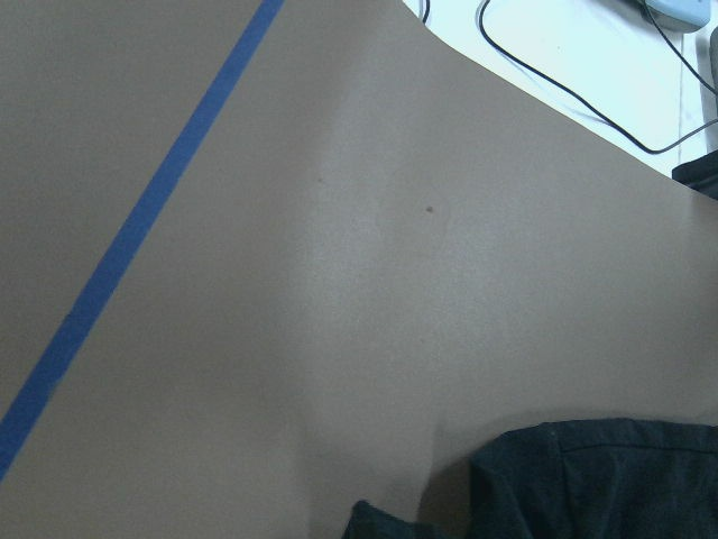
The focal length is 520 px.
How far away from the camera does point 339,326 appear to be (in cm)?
23.6

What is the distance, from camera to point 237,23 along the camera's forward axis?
27.2cm

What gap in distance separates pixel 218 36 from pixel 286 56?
0.116ft

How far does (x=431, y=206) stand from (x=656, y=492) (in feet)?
0.61

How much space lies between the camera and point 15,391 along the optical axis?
0.18m

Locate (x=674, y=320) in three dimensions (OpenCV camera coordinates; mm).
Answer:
(191, 29, 315)

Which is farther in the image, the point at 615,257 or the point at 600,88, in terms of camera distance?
the point at 600,88

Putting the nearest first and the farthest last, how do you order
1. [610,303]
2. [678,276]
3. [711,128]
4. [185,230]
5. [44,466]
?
[44,466] < [185,230] < [610,303] < [678,276] < [711,128]

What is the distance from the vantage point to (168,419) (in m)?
0.20

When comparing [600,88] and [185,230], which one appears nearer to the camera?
[185,230]

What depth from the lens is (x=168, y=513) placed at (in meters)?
0.19

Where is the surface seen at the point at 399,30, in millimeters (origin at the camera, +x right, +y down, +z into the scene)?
(24, -145, 312)

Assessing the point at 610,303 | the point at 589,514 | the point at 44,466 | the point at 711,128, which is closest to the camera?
the point at 44,466

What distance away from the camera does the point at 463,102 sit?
31.3cm

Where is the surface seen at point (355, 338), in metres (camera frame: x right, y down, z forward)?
(-0.002, 0.030, 0.237)

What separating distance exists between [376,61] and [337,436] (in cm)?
20.6

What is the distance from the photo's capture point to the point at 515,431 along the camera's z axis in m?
0.25

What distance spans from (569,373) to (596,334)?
3.2cm

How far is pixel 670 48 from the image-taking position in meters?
0.62

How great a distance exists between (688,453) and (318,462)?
206 mm

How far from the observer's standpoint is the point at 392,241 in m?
0.26

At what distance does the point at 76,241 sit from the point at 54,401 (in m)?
0.06

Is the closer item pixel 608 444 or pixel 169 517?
pixel 169 517
